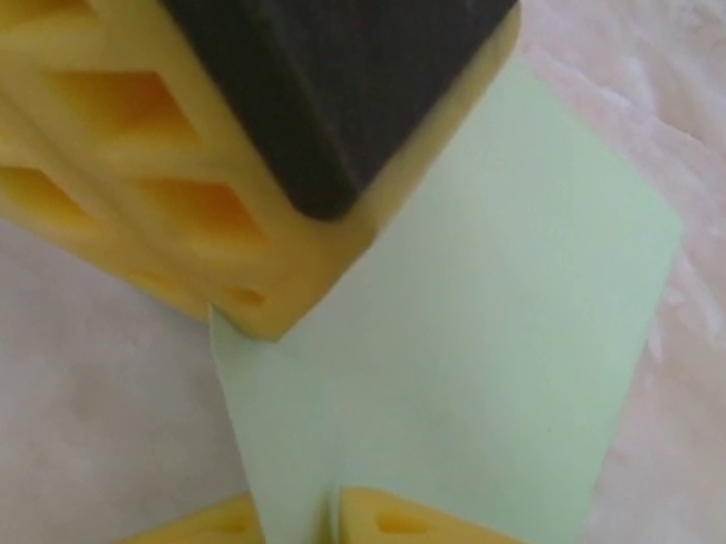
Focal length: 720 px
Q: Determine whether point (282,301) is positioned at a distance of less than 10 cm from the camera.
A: Yep.
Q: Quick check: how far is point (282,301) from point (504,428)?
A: They're about 10.5 cm apart.
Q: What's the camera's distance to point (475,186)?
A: I'd say 18.6 cm.
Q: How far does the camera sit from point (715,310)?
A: I'd estimate 21.1 cm.
